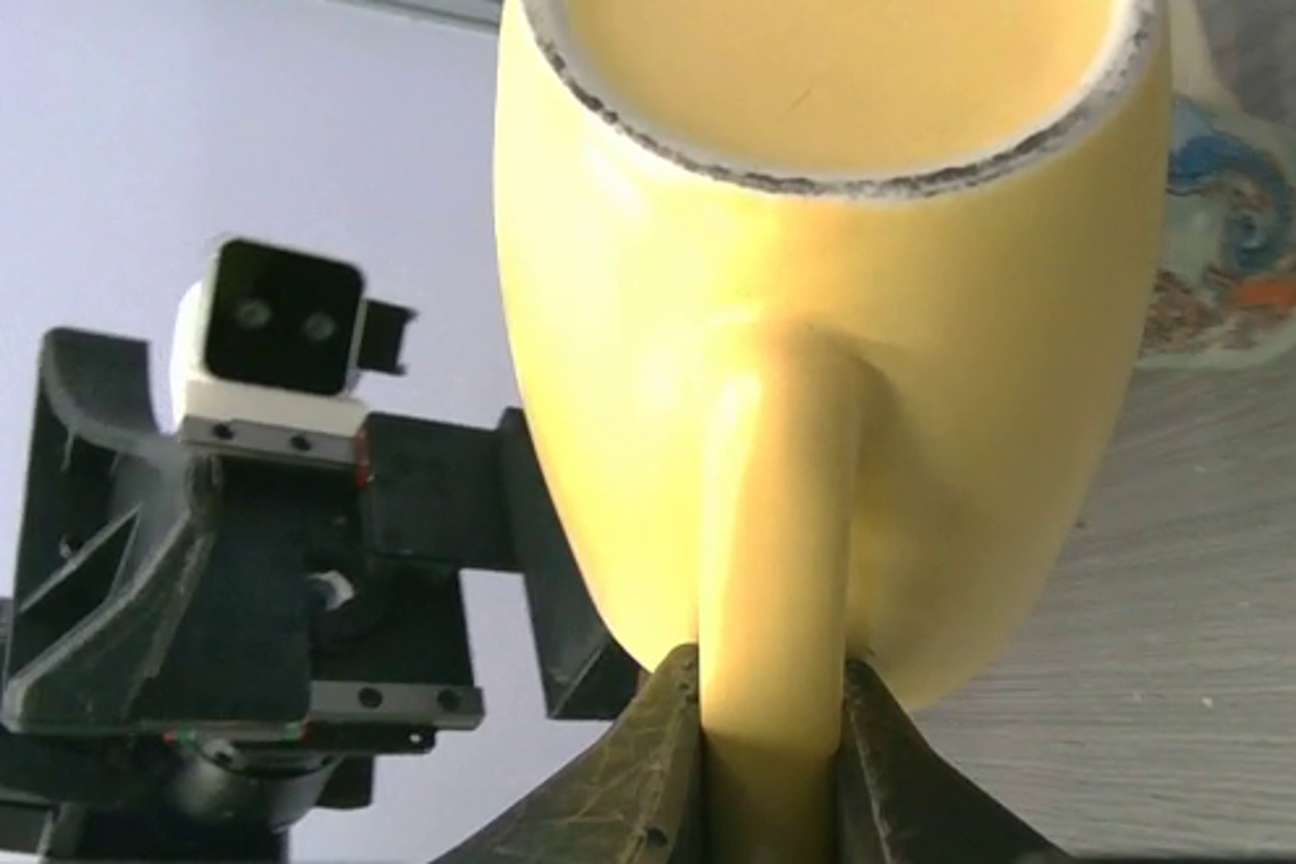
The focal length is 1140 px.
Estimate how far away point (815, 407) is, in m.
0.094
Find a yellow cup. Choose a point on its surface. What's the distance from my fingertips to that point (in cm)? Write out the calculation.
Where the fingertips would meet: at (772, 685), depth ≈ 14.9 cm
Yellow cup: at (826, 299), depth ≈ 9.2 cm
Ahead = object depth − fingertip depth = 9.2 − 14.9 = -5.7 cm
Right of the fingertips ≈ 0.5 cm
Down from the fingertips ≈ -3.8 cm
Distance = √(ahead² + right² + down²) = √((-5.7)² + 0.5² + (-3.8)²) = 6.9 cm
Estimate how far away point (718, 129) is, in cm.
8.7
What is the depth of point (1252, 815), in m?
0.359
